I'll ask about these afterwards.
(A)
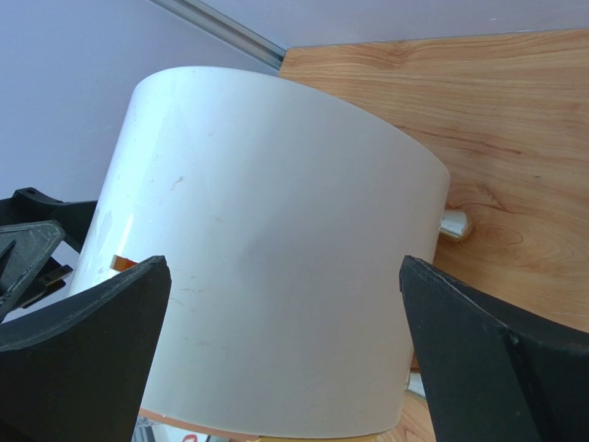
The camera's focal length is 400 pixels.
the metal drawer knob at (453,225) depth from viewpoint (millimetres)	304
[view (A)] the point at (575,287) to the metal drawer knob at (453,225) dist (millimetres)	86
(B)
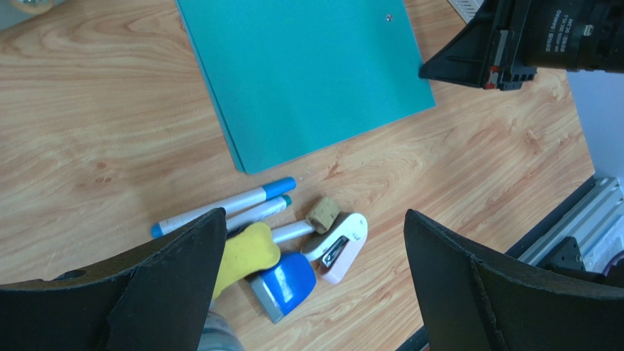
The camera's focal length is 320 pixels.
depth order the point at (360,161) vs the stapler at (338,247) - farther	point at (360,161)
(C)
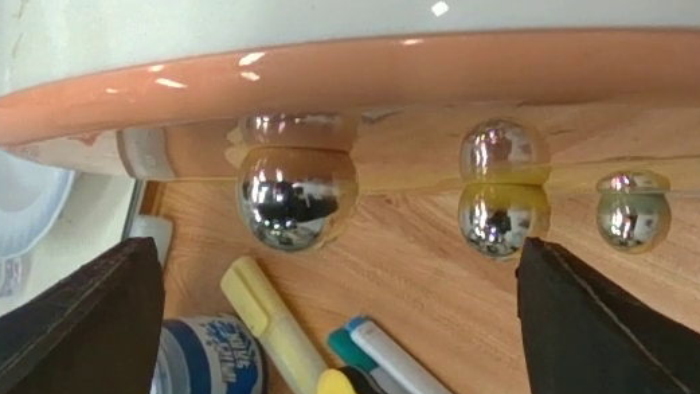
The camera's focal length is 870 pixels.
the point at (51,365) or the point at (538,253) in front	point at (51,365)
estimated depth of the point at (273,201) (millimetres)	138
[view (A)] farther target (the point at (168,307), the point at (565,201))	point at (565,201)
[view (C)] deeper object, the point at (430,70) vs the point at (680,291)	point at (680,291)
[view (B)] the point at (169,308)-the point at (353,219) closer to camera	point at (169,308)
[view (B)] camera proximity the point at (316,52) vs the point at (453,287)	point at (453,287)
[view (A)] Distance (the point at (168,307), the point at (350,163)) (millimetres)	112
